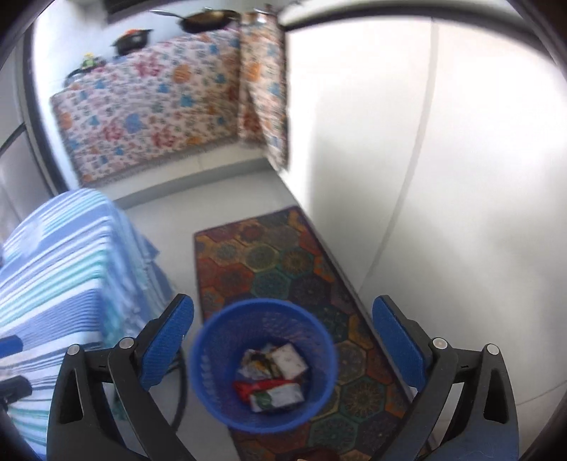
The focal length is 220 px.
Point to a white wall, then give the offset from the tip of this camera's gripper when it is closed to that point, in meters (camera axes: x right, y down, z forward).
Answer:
[407, 159], offset (0.195, -0.152, 0.154)

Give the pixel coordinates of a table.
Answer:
(60, 268)

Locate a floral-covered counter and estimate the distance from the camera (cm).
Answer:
(152, 106), 71.6 cm

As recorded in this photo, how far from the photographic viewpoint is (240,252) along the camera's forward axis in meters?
0.799

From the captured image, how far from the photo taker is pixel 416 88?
0.210 meters

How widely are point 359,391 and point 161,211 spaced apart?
110.7 centimetres

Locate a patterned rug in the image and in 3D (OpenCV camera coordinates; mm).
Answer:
[280,262], at (-3, 99, 764)

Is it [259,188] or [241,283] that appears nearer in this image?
[241,283]

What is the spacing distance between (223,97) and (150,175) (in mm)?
535

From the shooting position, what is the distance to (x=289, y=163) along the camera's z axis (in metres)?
0.828

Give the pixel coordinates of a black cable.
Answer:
[182,383]

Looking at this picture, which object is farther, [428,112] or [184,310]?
[428,112]

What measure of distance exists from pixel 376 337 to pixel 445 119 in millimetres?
589

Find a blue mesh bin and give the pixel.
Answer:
(263, 365)

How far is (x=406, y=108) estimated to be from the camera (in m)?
0.244

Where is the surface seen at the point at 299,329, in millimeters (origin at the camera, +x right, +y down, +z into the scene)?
(38, 200, 428)

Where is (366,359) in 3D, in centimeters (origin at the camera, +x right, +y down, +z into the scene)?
(24.3, 35.5, 51.4)

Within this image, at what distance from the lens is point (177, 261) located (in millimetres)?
773

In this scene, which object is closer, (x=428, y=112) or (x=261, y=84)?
(x=428, y=112)

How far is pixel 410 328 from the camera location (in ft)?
0.247

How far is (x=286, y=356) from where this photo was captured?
452 mm

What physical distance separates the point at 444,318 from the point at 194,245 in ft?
2.749

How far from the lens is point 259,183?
1.096 metres
